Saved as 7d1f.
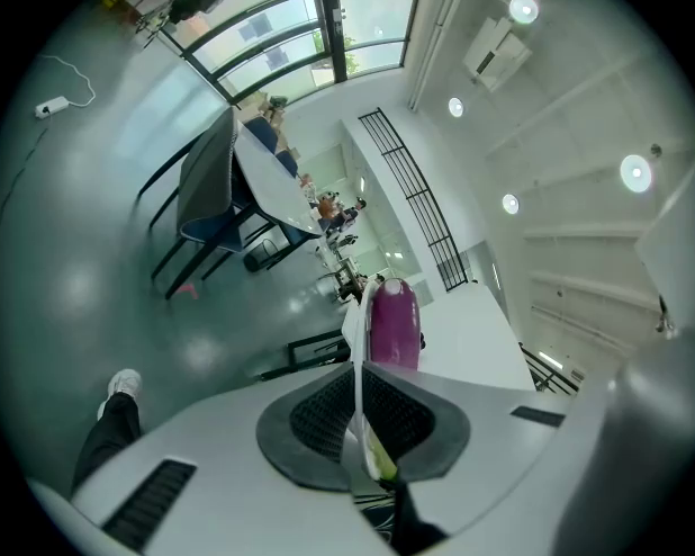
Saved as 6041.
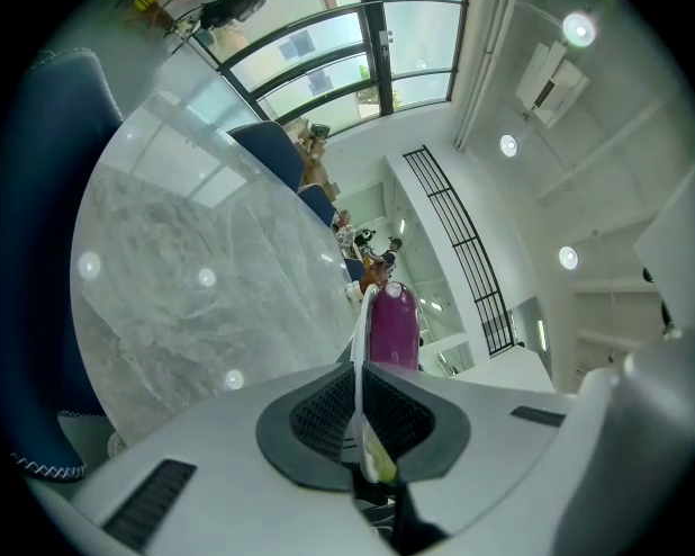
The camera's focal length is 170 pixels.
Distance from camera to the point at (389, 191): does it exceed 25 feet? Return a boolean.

false

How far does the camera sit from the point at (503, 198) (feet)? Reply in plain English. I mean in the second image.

Seen from the camera, the point at (503, 198) lies at a depth of 11.7 feet.

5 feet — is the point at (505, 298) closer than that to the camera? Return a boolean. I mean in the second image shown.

false

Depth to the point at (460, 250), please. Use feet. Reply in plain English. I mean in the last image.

The distance between the lens and the point at (460, 250) is 12.7 feet.

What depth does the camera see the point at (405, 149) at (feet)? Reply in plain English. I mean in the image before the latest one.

In camera coordinates, the point at (405, 149) has a depth of 14.1 feet.

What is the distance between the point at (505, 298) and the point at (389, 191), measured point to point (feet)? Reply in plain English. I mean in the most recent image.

The direct distance between the point at (505, 298) and the point at (389, 191) works out to 17.5 feet.

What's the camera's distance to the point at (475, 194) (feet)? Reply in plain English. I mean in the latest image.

From where the picture was taken, the point at (475, 194) is about 12.5 feet away.

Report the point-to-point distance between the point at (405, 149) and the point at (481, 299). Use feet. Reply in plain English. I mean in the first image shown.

The distance of the point at (405, 149) from the point at (481, 299) is about 15.8 feet.

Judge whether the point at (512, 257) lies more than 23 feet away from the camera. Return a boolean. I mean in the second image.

false

